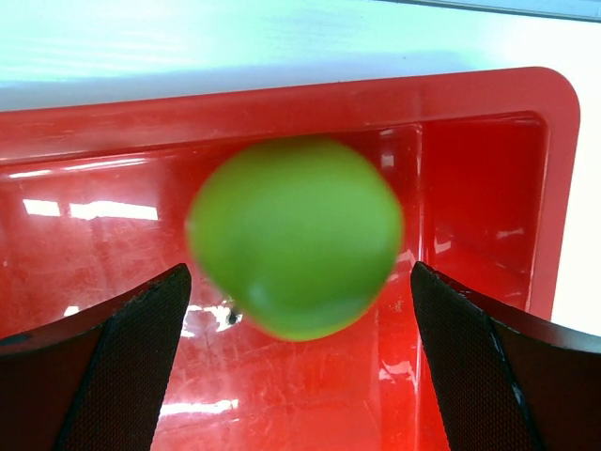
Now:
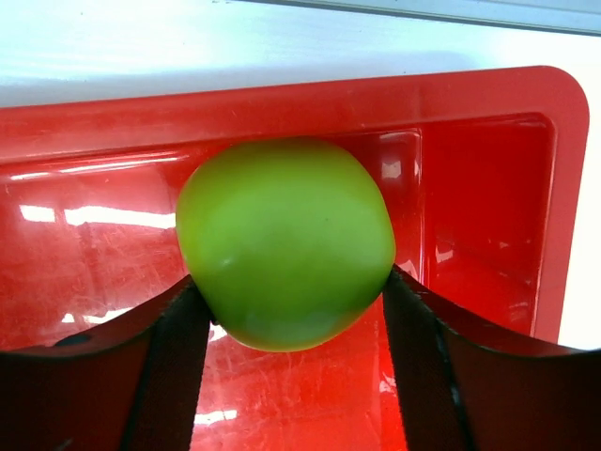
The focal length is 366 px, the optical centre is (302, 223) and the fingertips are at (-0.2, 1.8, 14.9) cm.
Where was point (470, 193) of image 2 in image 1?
[468, 186]
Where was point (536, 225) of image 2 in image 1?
[530, 218]
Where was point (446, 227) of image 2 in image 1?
[445, 220]
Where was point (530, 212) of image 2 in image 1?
[524, 205]
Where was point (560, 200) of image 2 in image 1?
[552, 194]
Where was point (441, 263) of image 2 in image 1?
[440, 254]
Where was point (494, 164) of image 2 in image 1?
[490, 160]
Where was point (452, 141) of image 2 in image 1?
[450, 136]
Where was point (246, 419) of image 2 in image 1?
[252, 405]
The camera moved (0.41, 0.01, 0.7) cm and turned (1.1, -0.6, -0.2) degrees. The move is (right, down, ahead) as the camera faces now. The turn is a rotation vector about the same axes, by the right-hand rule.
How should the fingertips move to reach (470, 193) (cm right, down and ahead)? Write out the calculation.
In image 1: (468, 186)
Lens distortion: small
With the camera's turn undone = (468, 186) rotated by (-1.1, 0.6, 0.2) degrees = (472, 194)
Shift in x = 472 - 470 = 2 px, too small to triangulate
Depth ≈ 16.7 cm
Right of the camera = (x - centre x) · depth / focal length = (470 - 302) · 16.7 / 366 = 7.7 cm
Down from the camera = (y - centre y) · depth / focal length = (193 - 223) · 16.7 / 366 = -1.4 cm
Offset = (right, down, depth) - fingertips = (7.7, -1.4, 16.7) - (-0.2, 1.8, 14.9) = (7.9, -3.2, 1.8) cm
Is that point where the fingertips would close? no
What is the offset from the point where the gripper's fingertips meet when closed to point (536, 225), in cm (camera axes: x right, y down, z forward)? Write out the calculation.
In image 1: (530, 218)
Lens distortion: small
With the camera's turn undone = (530, 218) rotated by (-1.1, 0.6, 0.2) degrees = (535, 226)
Shift in x = 535 - 536 = -1 px, too small to triangulate
Depth ≈ 13.8 cm
Right of the camera ≈ 9.0 cm
Down from the camera ≈ 0.1 cm
Offset = (right, down, depth) - fingertips = (9.0, 0.1, 13.8) - (-0.2, 1.8, 14.9) = (9.2, -1.7, -1.1) cm
Is that point where the fingertips would close? no
